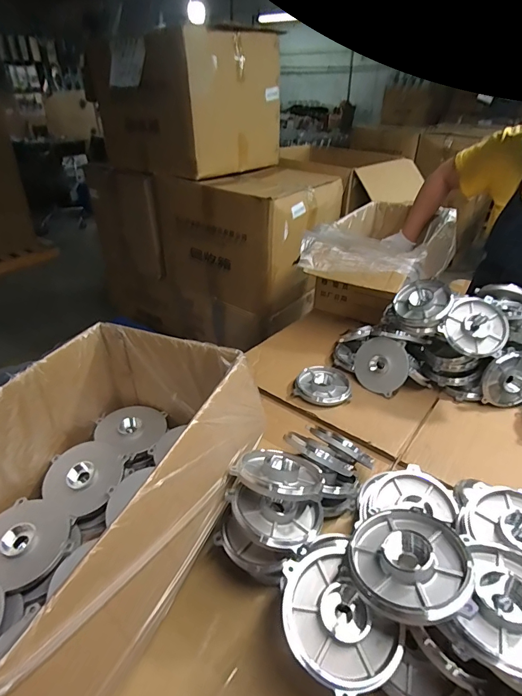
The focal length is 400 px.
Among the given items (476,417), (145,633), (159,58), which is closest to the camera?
(145,633)

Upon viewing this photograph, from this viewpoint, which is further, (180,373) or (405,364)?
(405,364)

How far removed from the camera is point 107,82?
154.6 cm

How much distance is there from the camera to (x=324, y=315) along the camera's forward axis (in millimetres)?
1140

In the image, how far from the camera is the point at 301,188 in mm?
1475

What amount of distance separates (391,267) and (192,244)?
952 millimetres

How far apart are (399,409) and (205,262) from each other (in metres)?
1.058

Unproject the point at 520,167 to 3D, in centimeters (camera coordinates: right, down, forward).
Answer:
(63.2, -43.9, 97.7)

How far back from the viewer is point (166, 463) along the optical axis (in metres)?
0.416

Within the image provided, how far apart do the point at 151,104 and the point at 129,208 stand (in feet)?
1.456

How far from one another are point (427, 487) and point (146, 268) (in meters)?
1.620

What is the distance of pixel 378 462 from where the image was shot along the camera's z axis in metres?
0.693

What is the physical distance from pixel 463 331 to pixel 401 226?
0.689m

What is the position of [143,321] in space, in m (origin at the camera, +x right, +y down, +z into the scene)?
(-0.611, -0.139, 2.083)

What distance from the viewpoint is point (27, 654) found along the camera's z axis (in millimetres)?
279

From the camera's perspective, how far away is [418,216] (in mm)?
1229

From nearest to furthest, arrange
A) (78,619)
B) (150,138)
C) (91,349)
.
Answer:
1. (78,619)
2. (91,349)
3. (150,138)

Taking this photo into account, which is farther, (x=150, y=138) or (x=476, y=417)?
(x=150, y=138)

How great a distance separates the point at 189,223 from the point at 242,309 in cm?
39.7

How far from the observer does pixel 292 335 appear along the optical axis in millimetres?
1026

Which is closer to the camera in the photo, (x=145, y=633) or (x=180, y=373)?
(x=145, y=633)

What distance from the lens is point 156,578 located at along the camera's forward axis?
38.9cm

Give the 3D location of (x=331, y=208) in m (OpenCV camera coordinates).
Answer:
(0.281, -0.552, 1.589)
